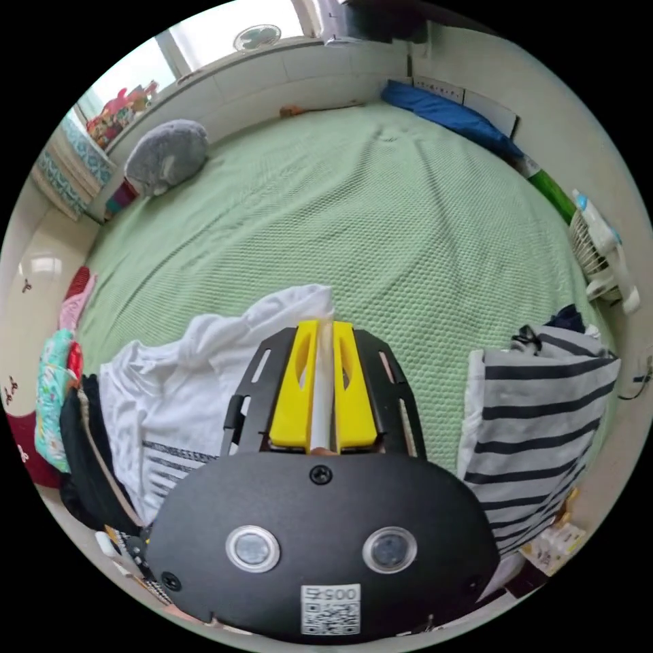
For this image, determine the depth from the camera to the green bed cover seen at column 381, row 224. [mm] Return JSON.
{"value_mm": 227}
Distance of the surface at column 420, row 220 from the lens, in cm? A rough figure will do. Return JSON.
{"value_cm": 22}
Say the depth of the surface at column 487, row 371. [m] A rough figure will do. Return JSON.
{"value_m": 0.12}
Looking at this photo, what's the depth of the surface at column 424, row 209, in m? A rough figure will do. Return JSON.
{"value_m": 0.22}
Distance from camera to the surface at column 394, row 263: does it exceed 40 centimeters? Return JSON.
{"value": false}
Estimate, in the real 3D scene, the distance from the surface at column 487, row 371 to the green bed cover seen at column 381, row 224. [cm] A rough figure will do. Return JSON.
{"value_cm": 21}
